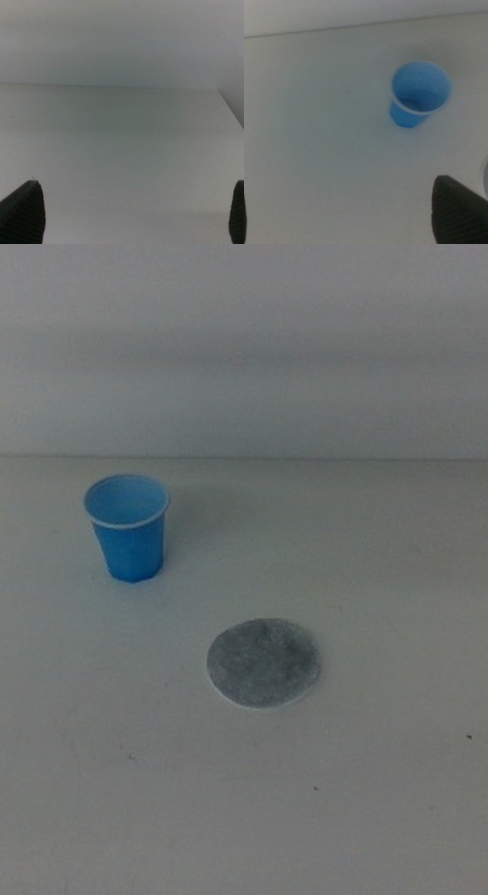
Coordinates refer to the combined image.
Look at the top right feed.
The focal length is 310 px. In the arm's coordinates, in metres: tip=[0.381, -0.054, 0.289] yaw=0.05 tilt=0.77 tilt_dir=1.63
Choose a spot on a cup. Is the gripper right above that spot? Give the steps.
Cup: at (420, 94)
Where the gripper would land: (341, 232)
Gap right in the picture ≈ 0.116 m
Gap up in the picture ≈ 0.171 m
Picture right, in the arm's axes = (cos(yaw), sin(yaw)) = (cos(0.05), sin(0.05)) = (0.999, 0.050)
Picture up, in the arm's axes = (-sin(yaw), cos(yaw)) = (-0.050, 0.999)
Move = gap right × picture right + gap up × picture up = 0.116 × (0.999, 0.050) + 0.171 × (-0.050, 0.999) = (0.107, 0.177) m
Target = tip + move = (0.381, -0.054) + (0.107, 0.177) = (0.488, 0.123) m
Length of the move = √(0.107² + 0.177²) = 0.207 m
Lined up (within 0.02 m)? 0.207 ≥ 0.02, so no
